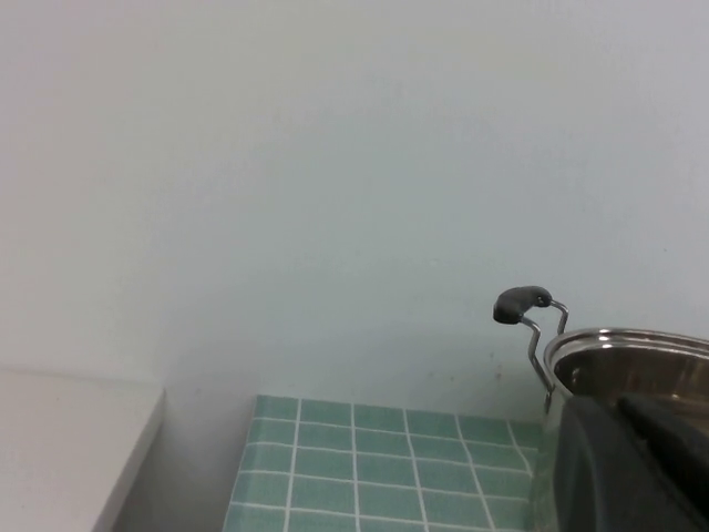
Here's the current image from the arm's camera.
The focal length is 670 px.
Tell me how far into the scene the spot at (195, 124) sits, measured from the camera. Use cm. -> 53.8cm.
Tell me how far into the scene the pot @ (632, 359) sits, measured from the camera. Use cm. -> 52.5cm.
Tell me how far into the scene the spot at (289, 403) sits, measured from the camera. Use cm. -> 61.1cm.
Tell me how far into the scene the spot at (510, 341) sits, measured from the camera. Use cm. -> 60.9cm.
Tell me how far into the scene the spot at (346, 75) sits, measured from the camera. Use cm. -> 52.6cm.
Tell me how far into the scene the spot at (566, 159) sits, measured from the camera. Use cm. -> 55.5cm.
